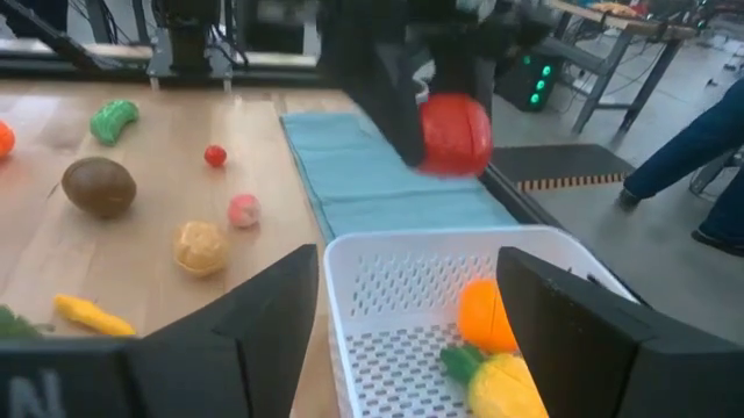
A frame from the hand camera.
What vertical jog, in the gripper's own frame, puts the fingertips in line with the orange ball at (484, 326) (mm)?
down 121 mm

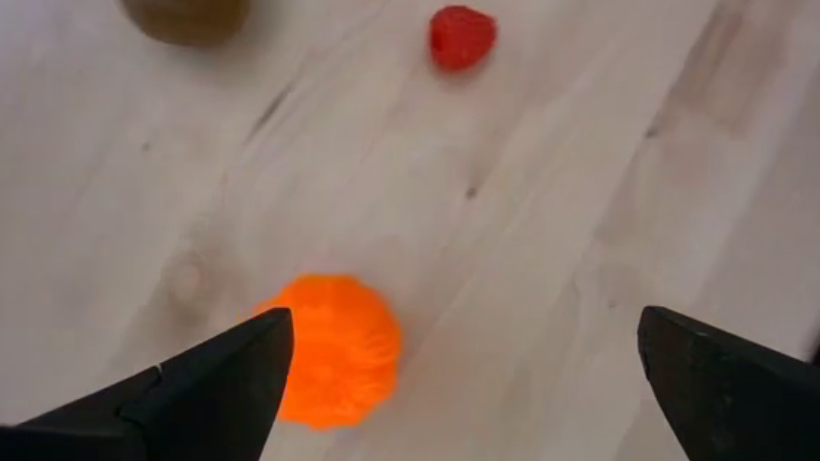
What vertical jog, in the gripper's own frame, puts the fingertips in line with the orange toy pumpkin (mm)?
down 21 mm

